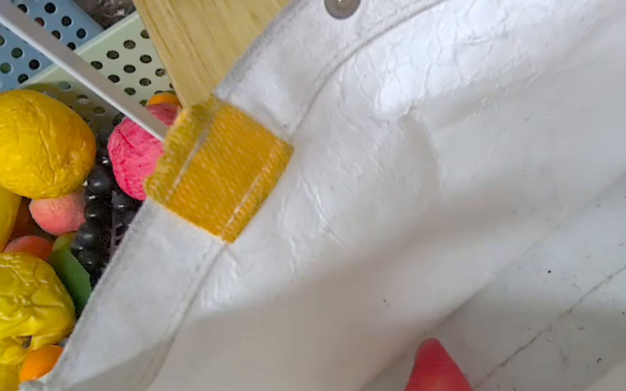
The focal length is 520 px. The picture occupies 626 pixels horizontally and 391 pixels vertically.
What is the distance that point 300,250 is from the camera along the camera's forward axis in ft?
0.71

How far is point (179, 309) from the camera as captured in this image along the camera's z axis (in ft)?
0.60

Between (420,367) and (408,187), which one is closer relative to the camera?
(408,187)

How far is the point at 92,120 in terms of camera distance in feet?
1.58

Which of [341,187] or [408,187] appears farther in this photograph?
[408,187]

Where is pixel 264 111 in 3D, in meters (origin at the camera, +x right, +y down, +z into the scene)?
(-0.014, -0.026, 0.193)

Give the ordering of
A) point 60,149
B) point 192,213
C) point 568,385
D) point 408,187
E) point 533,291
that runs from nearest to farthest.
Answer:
1. point 192,213
2. point 408,187
3. point 568,385
4. point 533,291
5. point 60,149

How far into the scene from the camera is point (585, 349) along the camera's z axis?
0.28 metres

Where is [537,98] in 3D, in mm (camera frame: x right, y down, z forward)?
(106, -43, 233)

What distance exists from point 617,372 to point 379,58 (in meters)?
0.21

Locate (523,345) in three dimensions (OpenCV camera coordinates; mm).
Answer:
(134, 89, 301)

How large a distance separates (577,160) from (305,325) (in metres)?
0.18

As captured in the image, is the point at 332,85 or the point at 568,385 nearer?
the point at 332,85

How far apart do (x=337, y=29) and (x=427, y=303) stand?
0.18m

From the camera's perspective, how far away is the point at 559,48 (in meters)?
0.20

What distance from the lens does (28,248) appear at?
461 mm

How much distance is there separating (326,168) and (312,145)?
0.01 meters

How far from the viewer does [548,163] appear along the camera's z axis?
0.28 m

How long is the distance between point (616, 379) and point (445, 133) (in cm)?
16.2

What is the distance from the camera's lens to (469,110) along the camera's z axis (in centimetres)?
23.2

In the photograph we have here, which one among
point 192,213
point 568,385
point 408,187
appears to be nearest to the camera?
point 192,213

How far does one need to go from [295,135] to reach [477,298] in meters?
0.19

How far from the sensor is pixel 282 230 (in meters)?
0.21
